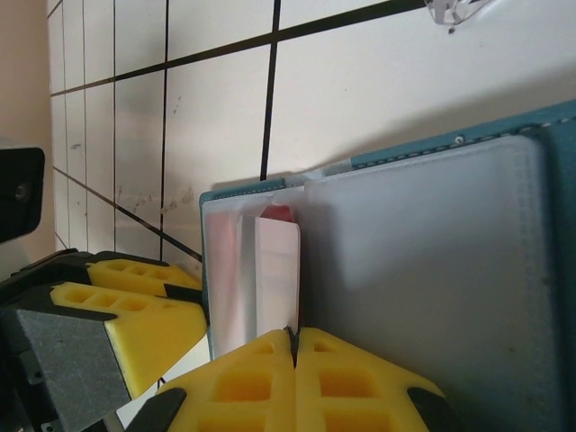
range to the spot at pixel [468, 76] (centimetres) = 8.1
the spot at pixel [91, 67]–the spot at pixel [322, 399] distance (centimetres) = 36.6
depth difference (the spot at pixel [353, 261] farther than the spot at pixel [486, 155]) (centimetres) = 2.8
additional distance the spot at pixel [66, 32] beyond the spot at pixel [91, 67] (centimetres) = 7.3
the spot at pixel [94, 141] vs the spot at pixel [322, 399] nearer camera = spot at pixel [322, 399]
the spot at pixel [468, 76] / the spot at pixel [353, 261] distance (centimetres) = 5.4
